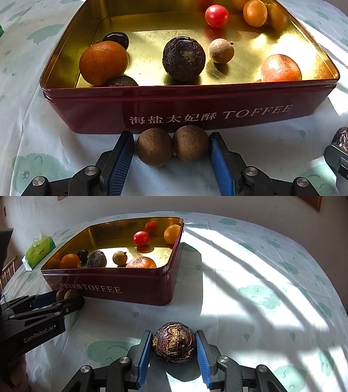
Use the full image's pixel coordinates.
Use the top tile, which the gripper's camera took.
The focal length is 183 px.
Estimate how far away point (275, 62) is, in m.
0.140
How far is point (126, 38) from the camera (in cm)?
17.5
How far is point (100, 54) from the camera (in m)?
0.133
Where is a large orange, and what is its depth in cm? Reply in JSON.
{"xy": [103, 62], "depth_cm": 13.3}
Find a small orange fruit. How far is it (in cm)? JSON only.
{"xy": [255, 12], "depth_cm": 21.2}
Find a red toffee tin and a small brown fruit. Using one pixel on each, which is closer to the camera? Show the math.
Red toffee tin: pixel (199, 107), depth ≈ 10.7 cm
Small brown fruit: pixel (221, 51), depth ≈ 16.3 cm
Compare the depths: 10.7 < 16.3
Closer to the camera: red toffee tin
